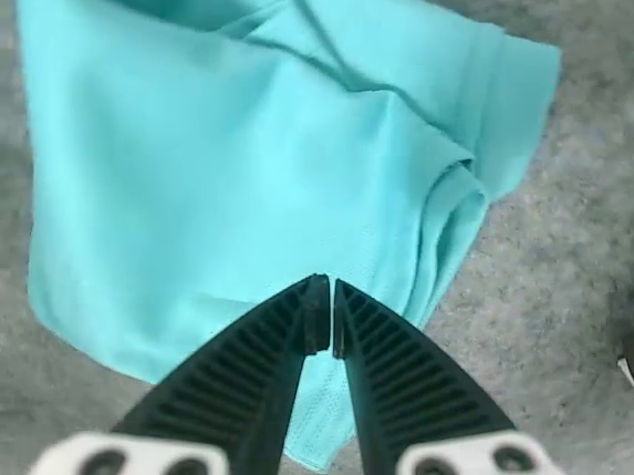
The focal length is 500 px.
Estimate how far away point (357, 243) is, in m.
0.196
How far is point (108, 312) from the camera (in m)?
0.205
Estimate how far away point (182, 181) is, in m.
0.189
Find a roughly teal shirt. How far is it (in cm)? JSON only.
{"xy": [255, 121], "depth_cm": 18.1}
